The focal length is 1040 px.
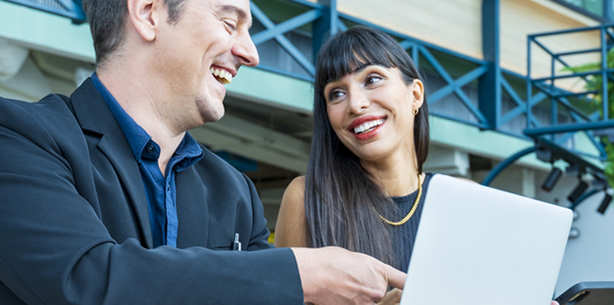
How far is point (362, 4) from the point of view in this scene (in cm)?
725

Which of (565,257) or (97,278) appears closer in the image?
(97,278)

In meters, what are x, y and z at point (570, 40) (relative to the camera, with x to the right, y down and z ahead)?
(2.39, -1.01, 9.29)

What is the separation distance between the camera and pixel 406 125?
8.04 ft

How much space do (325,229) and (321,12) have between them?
15.4ft

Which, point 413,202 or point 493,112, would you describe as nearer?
point 413,202

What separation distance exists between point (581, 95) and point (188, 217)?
7.11 m

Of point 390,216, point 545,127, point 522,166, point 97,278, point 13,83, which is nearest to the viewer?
point 97,278

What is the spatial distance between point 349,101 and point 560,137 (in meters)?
6.82

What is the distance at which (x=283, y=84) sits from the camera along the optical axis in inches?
258

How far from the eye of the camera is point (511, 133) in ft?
28.1

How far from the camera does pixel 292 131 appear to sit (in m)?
8.17

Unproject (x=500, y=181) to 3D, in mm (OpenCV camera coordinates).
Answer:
(1859, 284, 9934)

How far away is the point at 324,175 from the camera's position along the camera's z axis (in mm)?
2400

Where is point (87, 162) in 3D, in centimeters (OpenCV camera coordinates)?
(-28, 1, 136)

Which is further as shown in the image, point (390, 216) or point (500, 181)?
point (500, 181)

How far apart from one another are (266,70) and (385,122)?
409 centimetres

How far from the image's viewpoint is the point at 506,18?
8583mm

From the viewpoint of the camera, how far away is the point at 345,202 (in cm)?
235

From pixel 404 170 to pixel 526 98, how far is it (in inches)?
248

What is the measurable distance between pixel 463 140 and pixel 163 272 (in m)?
7.24

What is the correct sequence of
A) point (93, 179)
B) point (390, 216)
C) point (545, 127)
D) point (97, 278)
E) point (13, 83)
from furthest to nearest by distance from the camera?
point (545, 127) → point (13, 83) → point (390, 216) → point (93, 179) → point (97, 278)

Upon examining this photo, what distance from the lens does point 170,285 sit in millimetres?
1144
